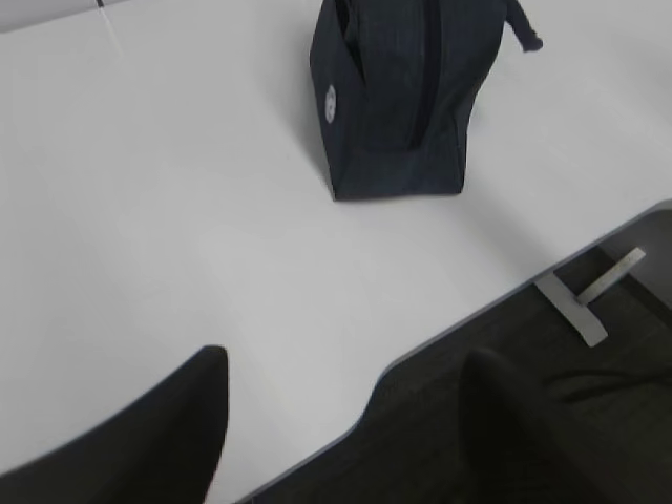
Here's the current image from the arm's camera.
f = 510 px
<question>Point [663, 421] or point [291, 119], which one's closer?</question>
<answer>Point [291, 119]</answer>
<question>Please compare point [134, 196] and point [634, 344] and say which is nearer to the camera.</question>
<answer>Point [134, 196]</answer>
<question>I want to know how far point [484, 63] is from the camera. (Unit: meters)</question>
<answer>Approx. 0.366 m</answer>
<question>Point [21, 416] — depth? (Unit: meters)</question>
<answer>Approx. 0.316 m</answer>
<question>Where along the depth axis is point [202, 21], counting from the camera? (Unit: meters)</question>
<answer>Approx. 0.564 m</answer>
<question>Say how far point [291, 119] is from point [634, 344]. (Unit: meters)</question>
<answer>Approx. 1.012 m</answer>
